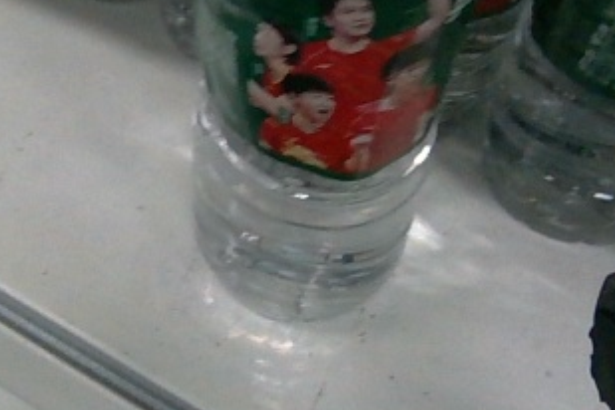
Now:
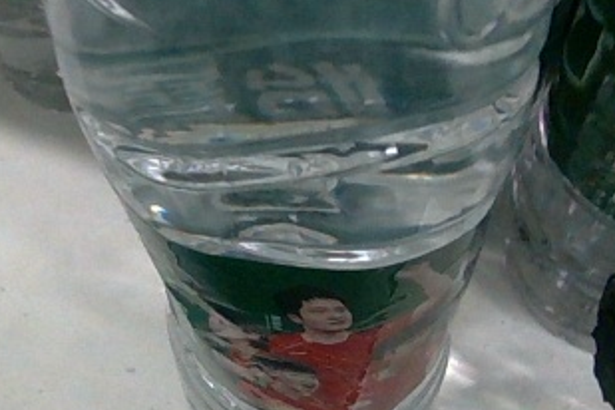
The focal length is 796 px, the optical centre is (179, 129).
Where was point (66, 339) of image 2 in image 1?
[85, 178]
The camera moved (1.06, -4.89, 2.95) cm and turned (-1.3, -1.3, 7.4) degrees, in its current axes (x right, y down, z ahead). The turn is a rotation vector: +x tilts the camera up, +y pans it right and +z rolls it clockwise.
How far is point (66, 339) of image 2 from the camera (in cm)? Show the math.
Match in image 1: (85, 178)
Lens distortion: small
With the camera's turn undone = (85, 178) rotated by (1.3, 1.3, -7.4) degrees = (109, 170)
Shift in y = 170 − 339 = -169 px
Pixels from centre = 170 − 129 = 41 px
Depth = (focal length × move down − pixels from centre × move ahead) ÷ shift = (796 × (-4.89) − 41 × 2.95) ÷ (-169) = (-3892.44 − 120.95) ÷ (-169) = -4013.39 ÷ (-169) = 23.7 cm
